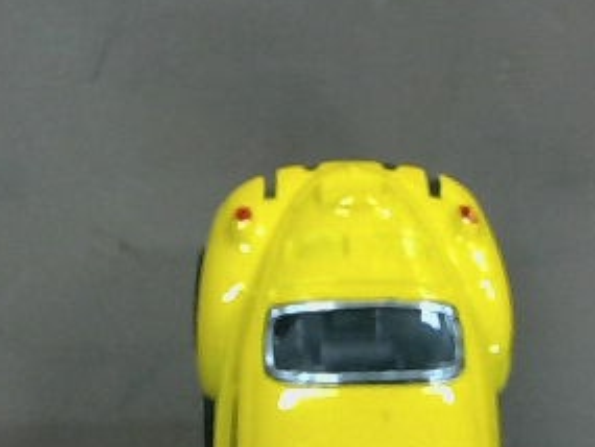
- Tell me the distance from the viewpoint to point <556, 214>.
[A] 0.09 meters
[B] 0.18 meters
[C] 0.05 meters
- B
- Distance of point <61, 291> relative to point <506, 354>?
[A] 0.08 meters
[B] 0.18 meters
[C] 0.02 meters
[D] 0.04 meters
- A
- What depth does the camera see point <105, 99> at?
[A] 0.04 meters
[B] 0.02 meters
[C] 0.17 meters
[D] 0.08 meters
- C
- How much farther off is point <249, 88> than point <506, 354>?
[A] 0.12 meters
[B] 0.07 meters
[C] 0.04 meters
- C
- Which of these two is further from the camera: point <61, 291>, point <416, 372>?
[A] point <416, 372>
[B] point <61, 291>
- B
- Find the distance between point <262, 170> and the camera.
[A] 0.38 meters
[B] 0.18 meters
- B
